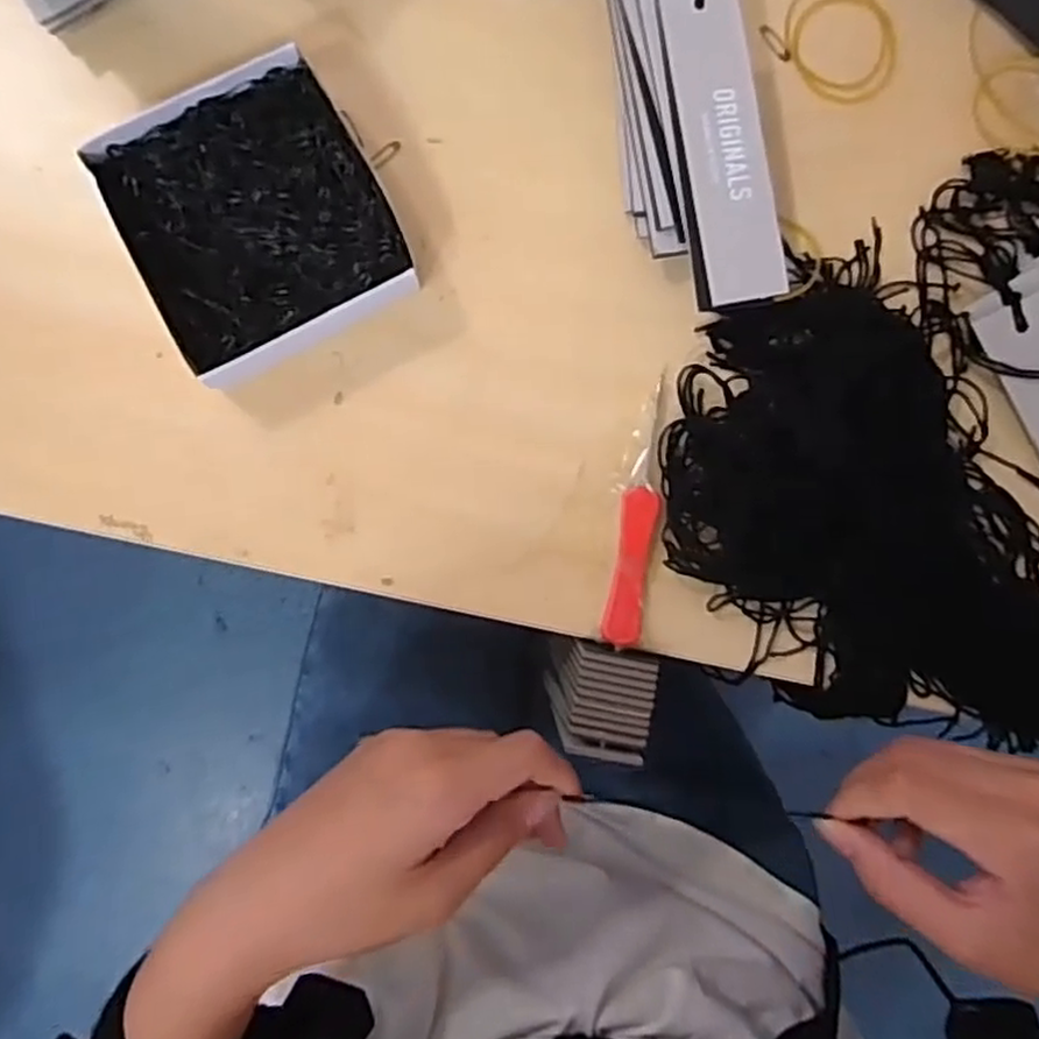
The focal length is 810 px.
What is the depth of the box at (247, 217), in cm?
32.8
